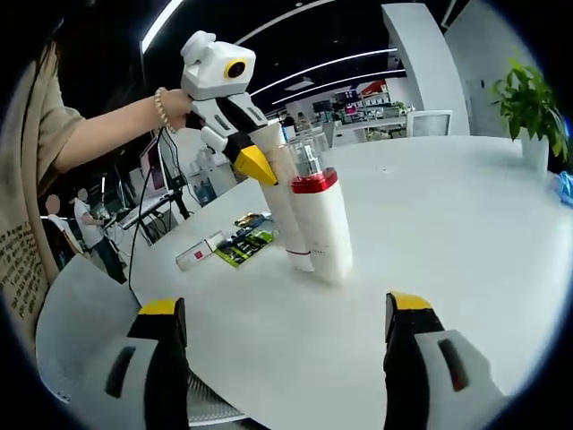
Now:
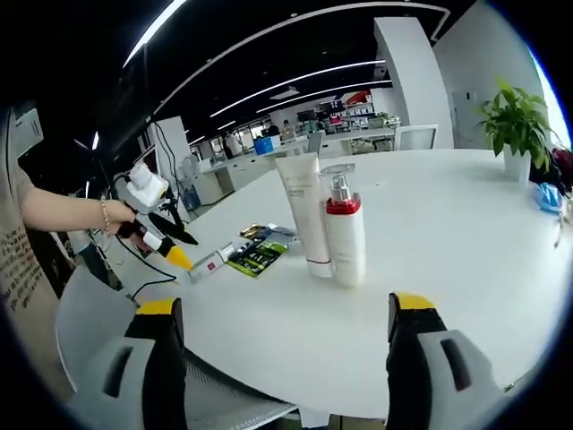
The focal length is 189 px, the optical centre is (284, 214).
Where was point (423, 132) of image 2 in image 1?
[437, 117]
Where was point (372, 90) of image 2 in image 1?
[387, 80]
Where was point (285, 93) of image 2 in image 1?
[299, 84]
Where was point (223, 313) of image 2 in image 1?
[198, 302]
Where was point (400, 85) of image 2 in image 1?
[413, 73]
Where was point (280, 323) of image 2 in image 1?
[248, 319]
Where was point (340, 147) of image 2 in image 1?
[354, 136]
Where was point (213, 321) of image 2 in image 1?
[188, 310]
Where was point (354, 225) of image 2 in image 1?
[327, 207]
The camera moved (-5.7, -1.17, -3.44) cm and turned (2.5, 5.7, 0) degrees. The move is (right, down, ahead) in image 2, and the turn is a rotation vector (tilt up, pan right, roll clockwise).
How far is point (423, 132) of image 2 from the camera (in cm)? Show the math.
Same point in image 1: (437, 117)
Lens distortion: too large to triangulate
Depth by eye: about 90.0 cm
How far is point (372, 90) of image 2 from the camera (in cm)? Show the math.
Same point in image 1: (387, 80)
Lens distortion: too large to triangulate
Depth by eye: about 443.3 cm
